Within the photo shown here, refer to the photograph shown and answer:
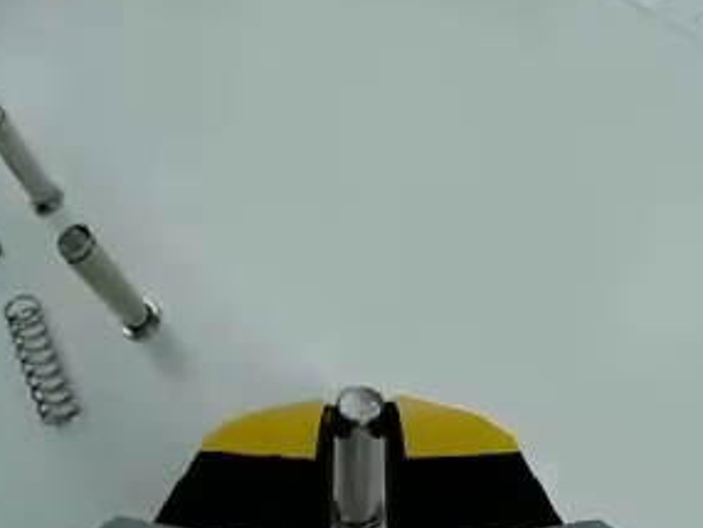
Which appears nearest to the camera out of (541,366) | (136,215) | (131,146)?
(541,366)

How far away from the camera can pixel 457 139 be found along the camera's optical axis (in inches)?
9.21

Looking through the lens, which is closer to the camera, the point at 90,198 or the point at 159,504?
the point at 159,504

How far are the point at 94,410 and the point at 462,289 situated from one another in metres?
0.144

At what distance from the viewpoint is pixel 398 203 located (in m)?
0.216

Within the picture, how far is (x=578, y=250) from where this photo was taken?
203 mm

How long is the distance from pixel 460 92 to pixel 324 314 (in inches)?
5.34

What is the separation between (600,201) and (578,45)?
119 mm

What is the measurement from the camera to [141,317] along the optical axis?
0.600 feet

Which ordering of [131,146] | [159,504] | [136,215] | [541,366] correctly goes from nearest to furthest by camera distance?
[159,504]
[541,366]
[136,215]
[131,146]

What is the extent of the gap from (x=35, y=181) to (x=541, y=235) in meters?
0.221

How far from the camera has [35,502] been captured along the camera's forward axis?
0.151 metres

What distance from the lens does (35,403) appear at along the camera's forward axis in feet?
0.556

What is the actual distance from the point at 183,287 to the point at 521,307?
0.424 ft

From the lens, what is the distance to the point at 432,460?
0.086 m

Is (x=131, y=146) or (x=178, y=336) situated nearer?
(x=178, y=336)

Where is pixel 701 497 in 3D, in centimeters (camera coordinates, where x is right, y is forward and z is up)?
(12.8, 14.9, -9.3)

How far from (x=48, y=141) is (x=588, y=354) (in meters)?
0.271

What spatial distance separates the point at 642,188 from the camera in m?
0.219

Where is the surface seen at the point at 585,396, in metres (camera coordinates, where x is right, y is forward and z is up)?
(0.084, 0.173, -0.050)

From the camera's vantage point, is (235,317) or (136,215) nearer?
(235,317)

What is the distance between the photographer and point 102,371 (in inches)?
7.03

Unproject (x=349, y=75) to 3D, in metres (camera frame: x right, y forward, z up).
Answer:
(-0.001, 0.257, 0.097)
